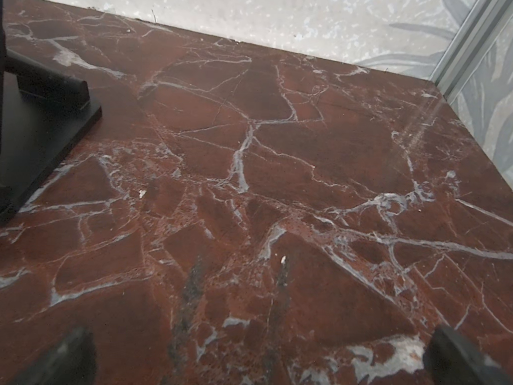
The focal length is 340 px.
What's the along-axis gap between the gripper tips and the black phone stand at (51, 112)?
17.3cm

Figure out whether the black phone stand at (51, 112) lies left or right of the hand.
left

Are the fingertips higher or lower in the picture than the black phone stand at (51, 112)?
lower

